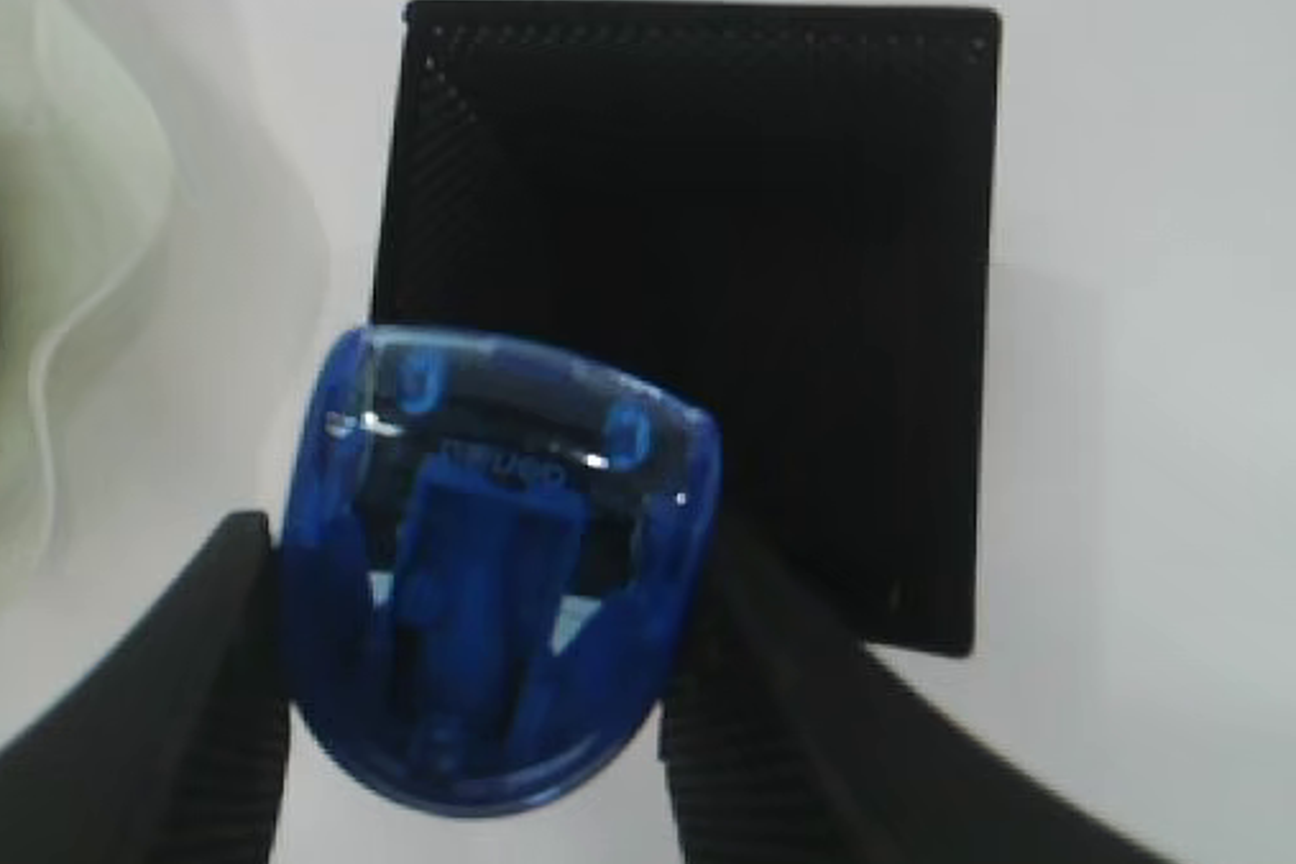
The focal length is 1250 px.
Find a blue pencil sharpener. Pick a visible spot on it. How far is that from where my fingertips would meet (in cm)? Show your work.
Where the fingertips would meet: pixel (471, 545), depth ≈ 12.1 cm
Blue pencil sharpener: pixel (504, 502), depth ≈ 10.5 cm
Forward = object depth - fingertip depth = 10.5 - 12.1 = -1.6 cm
Right of the fingertips ≈ 0.3 cm
Down from the fingertips ≈ -0.7 cm
Total distance = √(forward² + right² + down²) = √((-1.6)² + 0.3² + (-0.7)²) = 1.8 cm
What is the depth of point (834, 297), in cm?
24.0
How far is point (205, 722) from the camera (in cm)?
8.1
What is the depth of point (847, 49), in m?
0.154
